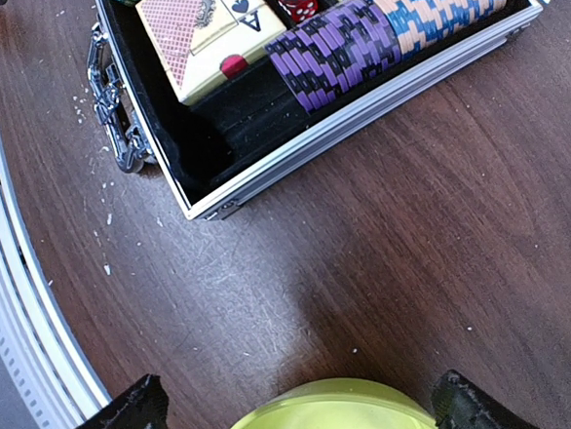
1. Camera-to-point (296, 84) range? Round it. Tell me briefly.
The camera sees point (296, 84) at a depth of 13cm.
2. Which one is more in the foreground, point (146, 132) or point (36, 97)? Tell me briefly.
Of point (146, 132) and point (36, 97), the lower depth value goes to point (146, 132).
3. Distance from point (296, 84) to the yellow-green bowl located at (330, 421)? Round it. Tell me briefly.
Measured point to point, the yellow-green bowl located at (330, 421) and point (296, 84) are 17cm apart.
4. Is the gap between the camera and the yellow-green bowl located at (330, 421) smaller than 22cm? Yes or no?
Yes
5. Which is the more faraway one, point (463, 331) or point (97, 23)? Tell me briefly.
Comparing point (463, 331) with point (97, 23), the object at greater depth is point (97, 23).
